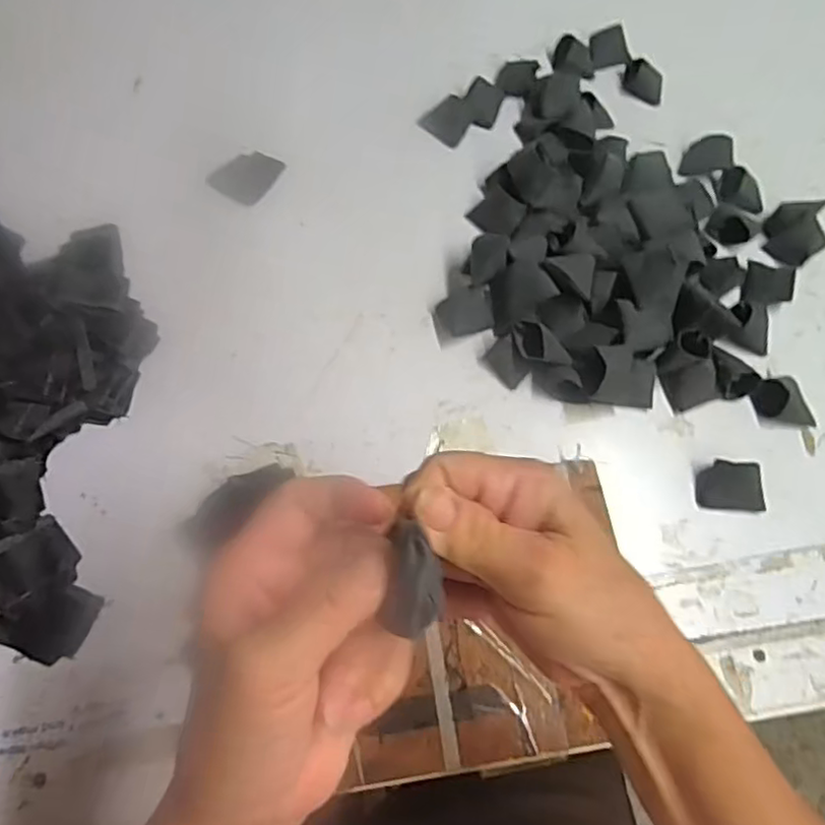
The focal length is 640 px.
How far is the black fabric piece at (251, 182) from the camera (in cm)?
55.6
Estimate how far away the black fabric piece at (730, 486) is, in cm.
45.7
